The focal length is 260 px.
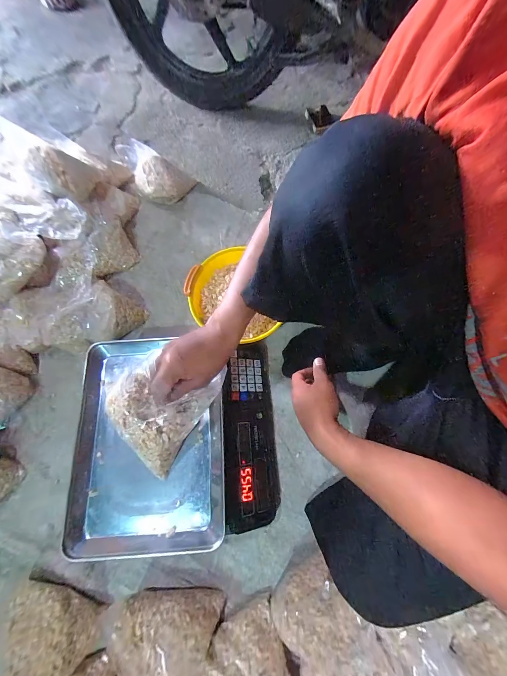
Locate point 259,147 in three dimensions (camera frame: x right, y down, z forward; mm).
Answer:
(17, -566, 784)

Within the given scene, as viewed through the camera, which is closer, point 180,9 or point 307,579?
point 307,579

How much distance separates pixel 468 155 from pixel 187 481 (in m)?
0.489

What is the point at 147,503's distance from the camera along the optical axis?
0.415m

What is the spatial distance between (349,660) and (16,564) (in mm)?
564

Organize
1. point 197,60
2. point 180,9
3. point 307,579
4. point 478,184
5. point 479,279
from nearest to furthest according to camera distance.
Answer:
point 478,184 → point 479,279 → point 307,579 → point 180,9 → point 197,60

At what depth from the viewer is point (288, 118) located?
0.897m

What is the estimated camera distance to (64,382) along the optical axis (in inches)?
22.48

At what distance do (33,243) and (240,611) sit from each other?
78.3cm

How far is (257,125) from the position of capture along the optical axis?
32.97 inches

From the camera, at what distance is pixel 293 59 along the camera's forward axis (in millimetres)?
680

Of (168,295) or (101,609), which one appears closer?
(101,609)

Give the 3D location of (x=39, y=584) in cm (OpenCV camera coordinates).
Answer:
(-36.2, 41.6, 44.6)

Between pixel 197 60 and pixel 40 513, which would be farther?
pixel 197 60

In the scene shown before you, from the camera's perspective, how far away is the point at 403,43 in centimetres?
19.0

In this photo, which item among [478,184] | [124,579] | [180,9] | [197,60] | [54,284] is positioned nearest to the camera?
[478,184]

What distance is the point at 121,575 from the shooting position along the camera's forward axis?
458 millimetres

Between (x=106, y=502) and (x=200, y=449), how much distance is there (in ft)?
0.539

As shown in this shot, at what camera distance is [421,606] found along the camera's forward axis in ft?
1.114

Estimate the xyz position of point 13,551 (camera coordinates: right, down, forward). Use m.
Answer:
(-0.428, 0.381, 0.470)

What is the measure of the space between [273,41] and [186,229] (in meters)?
0.576

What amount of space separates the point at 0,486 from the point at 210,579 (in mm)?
418

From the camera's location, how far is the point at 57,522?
1.593 ft
